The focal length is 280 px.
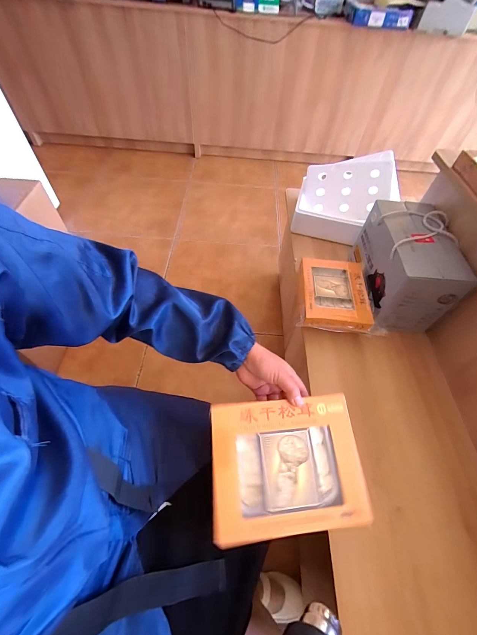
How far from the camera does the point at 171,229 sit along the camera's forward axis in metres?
1.516

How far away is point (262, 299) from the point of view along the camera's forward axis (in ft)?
4.159

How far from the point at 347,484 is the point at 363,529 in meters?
0.204

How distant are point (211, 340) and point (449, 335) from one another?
589mm

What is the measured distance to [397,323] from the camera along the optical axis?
68.0 centimetres

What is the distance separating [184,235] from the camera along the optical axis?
1503mm

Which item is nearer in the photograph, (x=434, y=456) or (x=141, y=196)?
(x=434, y=456)

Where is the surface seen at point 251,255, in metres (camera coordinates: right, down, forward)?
(0.071, -0.333, 1.465)

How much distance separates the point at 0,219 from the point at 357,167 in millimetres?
937

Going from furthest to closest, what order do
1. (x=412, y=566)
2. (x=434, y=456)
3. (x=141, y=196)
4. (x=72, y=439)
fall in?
1. (x=141, y=196)
2. (x=434, y=456)
3. (x=412, y=566)
4. (x=72, y=439)

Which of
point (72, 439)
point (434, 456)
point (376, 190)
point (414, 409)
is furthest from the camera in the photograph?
point (376, 190)

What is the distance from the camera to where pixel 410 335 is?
69.6 cm

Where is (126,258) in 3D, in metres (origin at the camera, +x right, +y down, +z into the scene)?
(-0.137, -0.073, 0.344)

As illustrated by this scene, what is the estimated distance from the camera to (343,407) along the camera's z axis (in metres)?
0.408

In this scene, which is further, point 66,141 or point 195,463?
point 66,141

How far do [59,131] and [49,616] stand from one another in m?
2.578

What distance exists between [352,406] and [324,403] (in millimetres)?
247

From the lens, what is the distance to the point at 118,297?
329 mm

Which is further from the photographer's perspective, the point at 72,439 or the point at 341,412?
the point at 341,412

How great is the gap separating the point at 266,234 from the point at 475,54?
142.2 centimetres

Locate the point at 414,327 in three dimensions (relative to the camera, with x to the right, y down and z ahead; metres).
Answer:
(0.438, 0.025, 0.685)

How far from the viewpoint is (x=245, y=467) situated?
37.4 cm

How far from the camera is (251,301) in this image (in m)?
1.262
